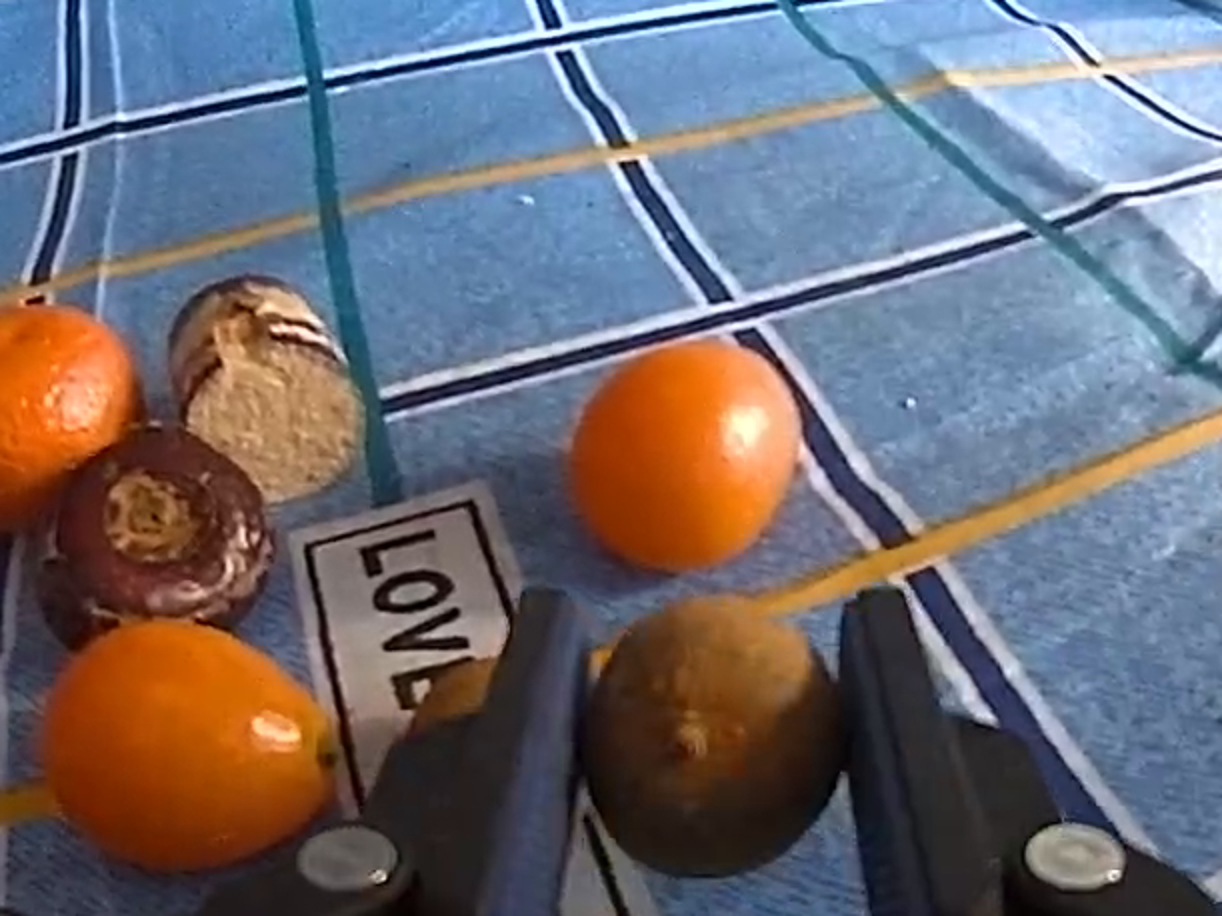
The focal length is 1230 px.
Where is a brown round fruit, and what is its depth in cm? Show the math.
Position in the image: (717, 715)
Edge pixels: (600, 677), (822, 804)
Apparent span = sqrt((822 - 600)^2 + (804 - 677)^2) = 256 px
Physical span: about 2.4 cm
Distance from the camera = focal length * physical span / apparent span = 1230 * 2.4 / 256 = 11.5 cm
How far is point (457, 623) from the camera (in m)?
0.190
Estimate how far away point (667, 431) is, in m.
0.188
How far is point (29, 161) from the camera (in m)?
0.327
